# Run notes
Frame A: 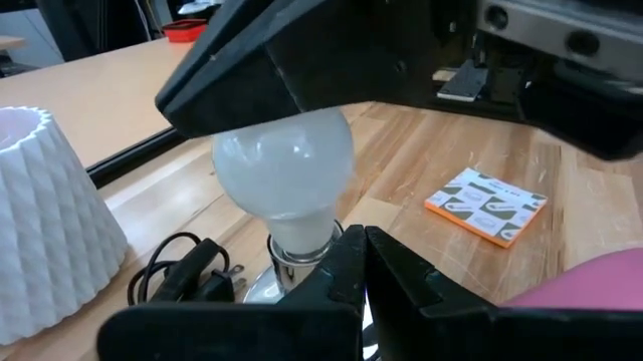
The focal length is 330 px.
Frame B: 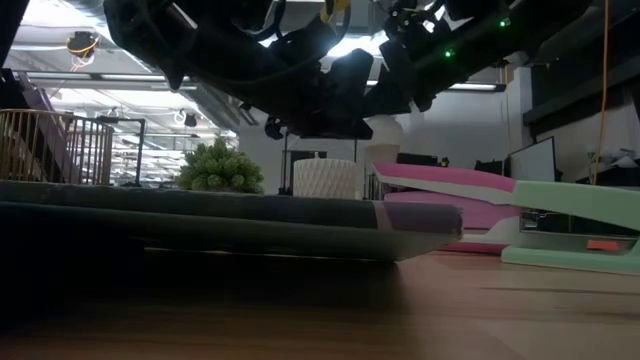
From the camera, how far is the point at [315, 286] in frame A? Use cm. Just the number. 6.4
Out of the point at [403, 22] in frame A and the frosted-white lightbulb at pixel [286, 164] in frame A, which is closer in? point at [403, 22] in frame A
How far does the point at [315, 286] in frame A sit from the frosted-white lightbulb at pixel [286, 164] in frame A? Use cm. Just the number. 5.4
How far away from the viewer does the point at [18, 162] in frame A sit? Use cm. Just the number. 18.0
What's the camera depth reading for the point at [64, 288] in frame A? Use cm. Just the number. 21.6
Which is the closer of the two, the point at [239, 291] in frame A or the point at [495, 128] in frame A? point at [239, 291] in frame A
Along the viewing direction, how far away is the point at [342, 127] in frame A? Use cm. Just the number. 11.9
